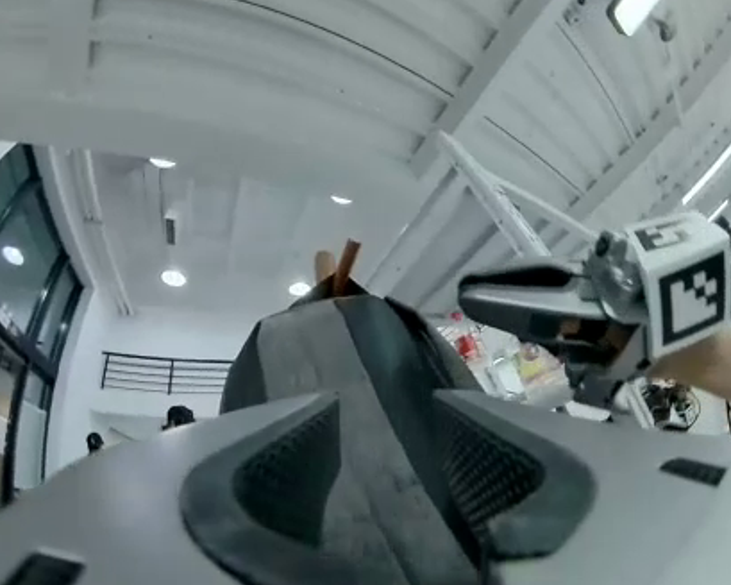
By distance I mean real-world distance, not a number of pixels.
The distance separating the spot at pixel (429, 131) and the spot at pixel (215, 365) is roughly 643 centimetres.
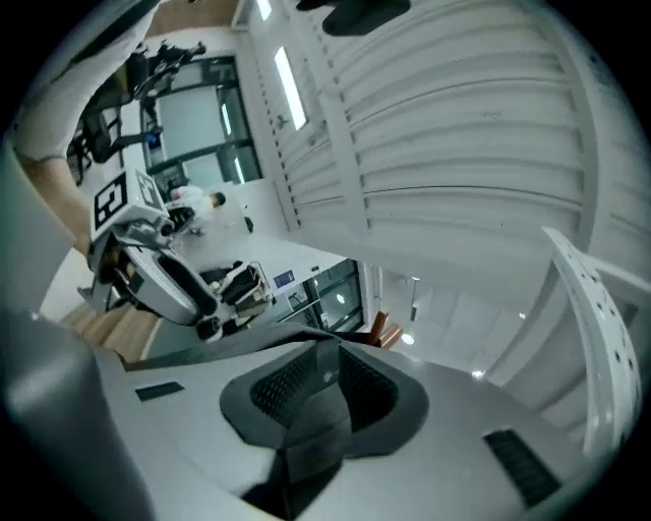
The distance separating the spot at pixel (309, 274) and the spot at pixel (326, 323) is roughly 204 centimetres.
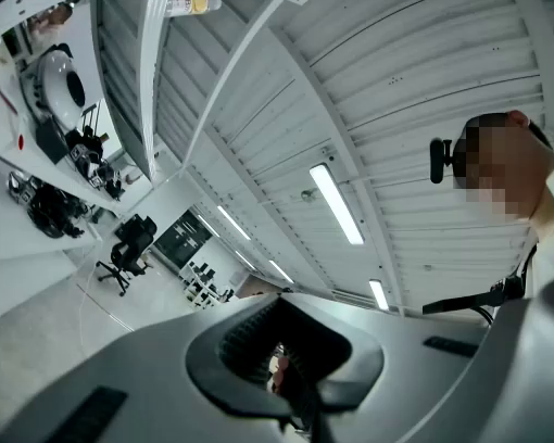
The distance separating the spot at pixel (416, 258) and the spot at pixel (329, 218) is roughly 152 centimetres.
